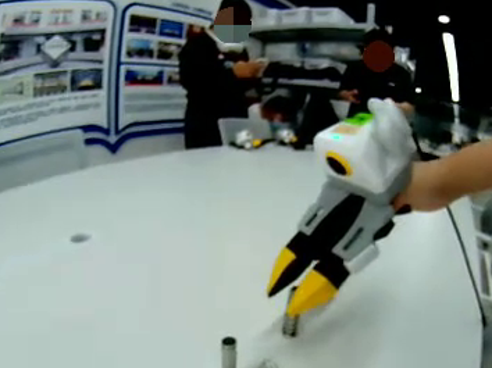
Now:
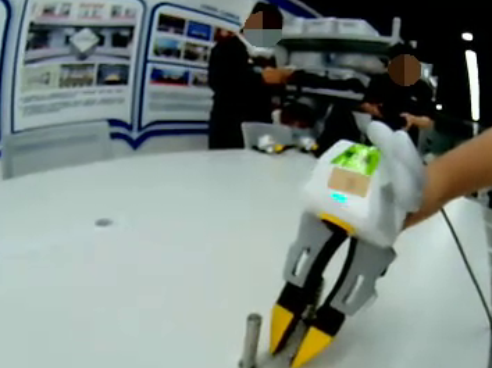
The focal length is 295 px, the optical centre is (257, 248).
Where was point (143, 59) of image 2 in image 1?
[116, 61]
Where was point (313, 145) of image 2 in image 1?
[292, 137]
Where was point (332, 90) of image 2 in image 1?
[309, 80]
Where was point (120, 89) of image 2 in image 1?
[95, 94]
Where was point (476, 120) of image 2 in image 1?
[456, 101]
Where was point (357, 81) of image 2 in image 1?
[334, 69]
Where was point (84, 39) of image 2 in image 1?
[55, 46]
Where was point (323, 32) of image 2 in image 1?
[296, 22]
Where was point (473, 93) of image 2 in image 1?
[452, 75]
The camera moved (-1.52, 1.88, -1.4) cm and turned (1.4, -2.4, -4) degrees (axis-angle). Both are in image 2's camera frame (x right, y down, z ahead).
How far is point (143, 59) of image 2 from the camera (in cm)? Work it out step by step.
In image 1: (116, 61)
Lens distortion: too large to triangulate
Estimated depth ≈ 180.3 cm
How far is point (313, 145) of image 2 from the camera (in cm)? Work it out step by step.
In image 1: (292, 137)
Lens distortion: too large to triangulate
Estimated depth ≈ 159.4 cm
